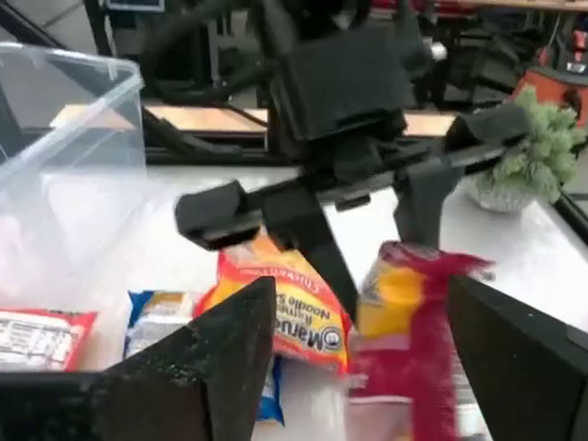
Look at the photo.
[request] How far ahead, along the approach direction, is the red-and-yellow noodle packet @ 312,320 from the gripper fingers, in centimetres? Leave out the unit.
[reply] 17.3
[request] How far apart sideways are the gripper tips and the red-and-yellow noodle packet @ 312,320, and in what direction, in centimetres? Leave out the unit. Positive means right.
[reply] -1.7
